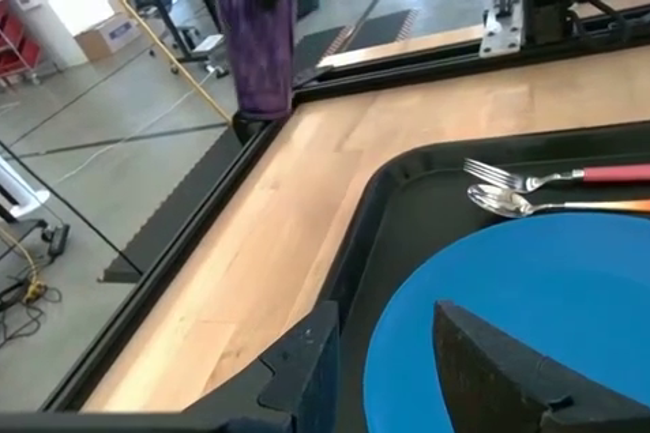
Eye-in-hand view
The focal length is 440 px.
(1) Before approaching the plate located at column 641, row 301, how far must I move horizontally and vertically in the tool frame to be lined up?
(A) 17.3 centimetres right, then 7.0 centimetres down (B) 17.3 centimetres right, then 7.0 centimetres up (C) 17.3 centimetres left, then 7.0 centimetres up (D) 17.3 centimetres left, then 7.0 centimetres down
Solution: A
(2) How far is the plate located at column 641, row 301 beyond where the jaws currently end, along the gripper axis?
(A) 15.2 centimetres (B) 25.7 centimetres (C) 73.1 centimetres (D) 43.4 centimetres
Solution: A
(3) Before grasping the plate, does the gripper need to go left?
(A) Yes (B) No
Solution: B
